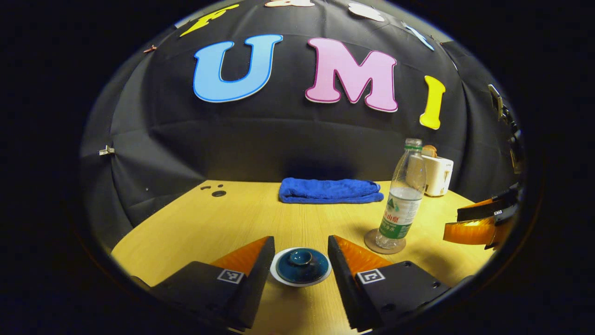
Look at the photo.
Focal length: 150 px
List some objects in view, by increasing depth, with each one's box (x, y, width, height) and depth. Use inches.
clear plastic bottle: [375, 139, 51, 110]; 7.2 in
brown round coaster: [364, 228, 42, 27]; 10.4 in
pink letter: [305, 38, 93, 74]; 14.4 in
blue towel: [279, 178, 105, 26]; 18.5 in

